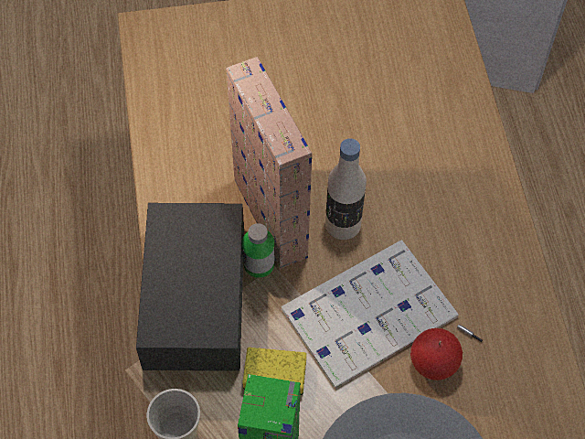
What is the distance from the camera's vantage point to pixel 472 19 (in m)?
2.551

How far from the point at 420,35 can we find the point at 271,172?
597 millimetres

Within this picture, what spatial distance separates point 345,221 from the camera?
1.775 metres

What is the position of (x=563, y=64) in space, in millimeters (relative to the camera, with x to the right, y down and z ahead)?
(686, -392, 2781)

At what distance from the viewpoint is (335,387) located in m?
1.688

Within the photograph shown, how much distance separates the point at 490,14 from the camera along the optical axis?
99.33 inches

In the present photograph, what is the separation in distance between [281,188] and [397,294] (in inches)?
11.97

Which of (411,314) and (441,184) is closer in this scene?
(411,314)

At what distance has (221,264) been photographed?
5.585 ft

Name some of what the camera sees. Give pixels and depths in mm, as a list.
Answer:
- book (368, 313): 1746 mm
- sponge (275, 365): 1681 mm

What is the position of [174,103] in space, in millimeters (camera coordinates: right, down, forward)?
(-212, -207, 1964)

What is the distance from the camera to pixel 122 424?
2.294m

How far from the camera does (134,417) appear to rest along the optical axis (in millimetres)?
2302

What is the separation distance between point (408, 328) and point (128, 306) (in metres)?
0.886

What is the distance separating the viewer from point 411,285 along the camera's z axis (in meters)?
1.772

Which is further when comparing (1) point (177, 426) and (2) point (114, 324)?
(2) point (114, 324)

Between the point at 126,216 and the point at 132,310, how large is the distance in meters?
0.243

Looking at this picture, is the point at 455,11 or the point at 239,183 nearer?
the point at 239,183
